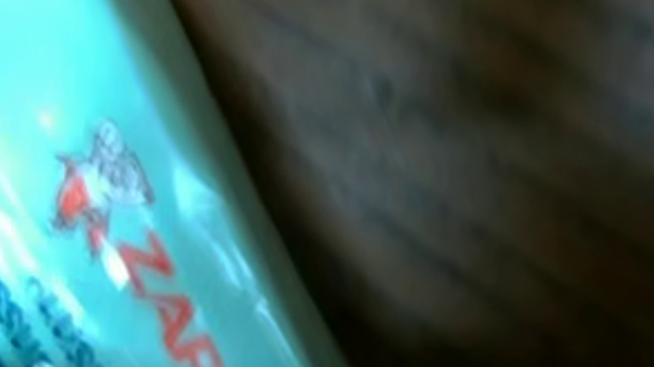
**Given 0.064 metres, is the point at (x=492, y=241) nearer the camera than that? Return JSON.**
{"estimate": false}

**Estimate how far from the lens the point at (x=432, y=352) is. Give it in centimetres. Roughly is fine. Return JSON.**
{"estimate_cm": 10}

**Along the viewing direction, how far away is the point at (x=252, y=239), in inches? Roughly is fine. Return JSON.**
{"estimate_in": 3}

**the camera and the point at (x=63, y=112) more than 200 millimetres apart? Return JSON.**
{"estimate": false}

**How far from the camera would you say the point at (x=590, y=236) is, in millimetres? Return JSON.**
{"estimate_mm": 98}

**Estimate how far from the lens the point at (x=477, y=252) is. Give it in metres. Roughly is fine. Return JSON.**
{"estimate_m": 0.10}

